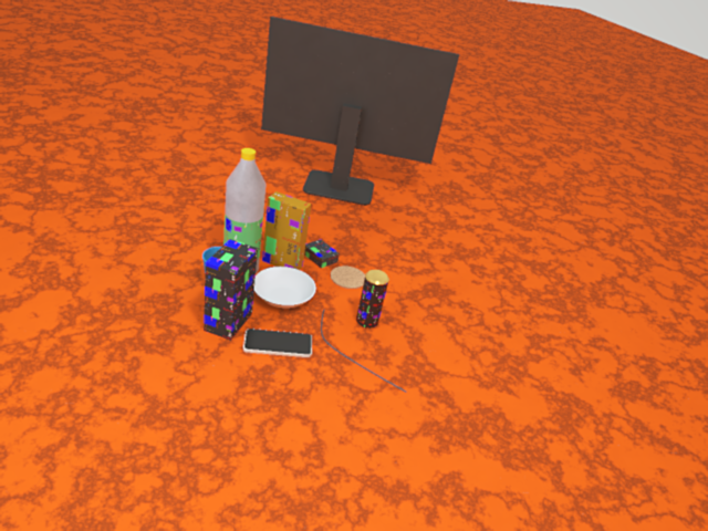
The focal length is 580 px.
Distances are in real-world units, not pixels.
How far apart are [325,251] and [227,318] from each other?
0.394 metres

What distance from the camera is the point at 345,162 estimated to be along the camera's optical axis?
179.2 cm

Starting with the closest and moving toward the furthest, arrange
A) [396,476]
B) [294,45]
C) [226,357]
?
[396,476]
[226,357]
[294,45]

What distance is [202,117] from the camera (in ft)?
7.119

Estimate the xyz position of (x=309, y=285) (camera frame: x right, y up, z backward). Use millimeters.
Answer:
(-107, -49, -1379)

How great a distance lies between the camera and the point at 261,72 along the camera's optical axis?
2.730 metres

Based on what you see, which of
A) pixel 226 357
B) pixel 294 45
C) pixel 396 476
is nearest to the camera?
pixel 396 476

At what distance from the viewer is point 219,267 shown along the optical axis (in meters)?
1.124

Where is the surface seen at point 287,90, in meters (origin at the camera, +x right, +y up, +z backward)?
(-0.198, 0.519, -1.717)

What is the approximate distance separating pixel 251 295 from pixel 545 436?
668mm

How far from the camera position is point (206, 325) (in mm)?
1218

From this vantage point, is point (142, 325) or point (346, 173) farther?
point (346, 173)

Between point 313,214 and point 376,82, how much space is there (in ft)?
1.382

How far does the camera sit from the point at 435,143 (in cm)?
175.4

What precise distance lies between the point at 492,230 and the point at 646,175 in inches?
41.46

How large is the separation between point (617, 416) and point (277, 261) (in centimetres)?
85.0

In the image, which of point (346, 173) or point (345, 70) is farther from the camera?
point (346, 173)

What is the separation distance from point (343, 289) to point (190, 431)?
0.543 m

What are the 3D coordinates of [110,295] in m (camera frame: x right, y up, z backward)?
(-0.535, -0.067, -1.271)

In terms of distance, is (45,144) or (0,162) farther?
(45,144)

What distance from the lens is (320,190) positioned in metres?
1.820

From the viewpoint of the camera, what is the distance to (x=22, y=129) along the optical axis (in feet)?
6.068

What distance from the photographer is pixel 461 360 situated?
4.225ft
